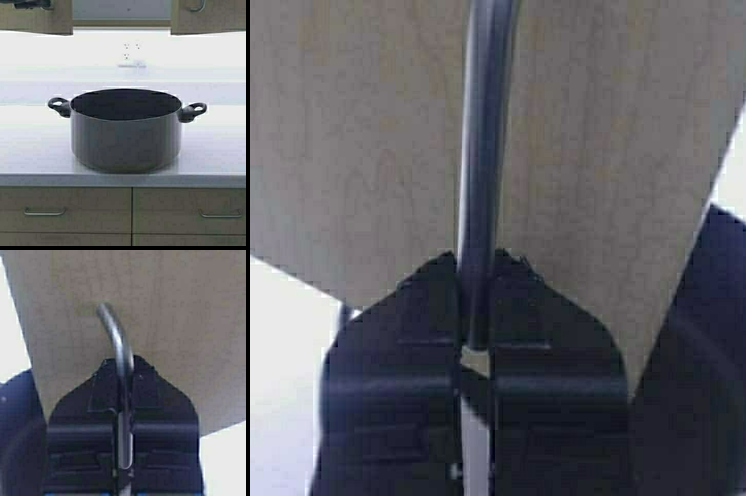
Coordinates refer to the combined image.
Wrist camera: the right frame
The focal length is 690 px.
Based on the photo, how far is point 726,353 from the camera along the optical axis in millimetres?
527

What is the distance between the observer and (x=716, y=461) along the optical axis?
1.520 feet

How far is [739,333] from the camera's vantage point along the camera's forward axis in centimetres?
51.8

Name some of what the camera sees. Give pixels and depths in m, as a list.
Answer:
- pot (742, 351): 0.516 m

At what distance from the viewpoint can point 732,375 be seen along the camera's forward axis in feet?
1.70
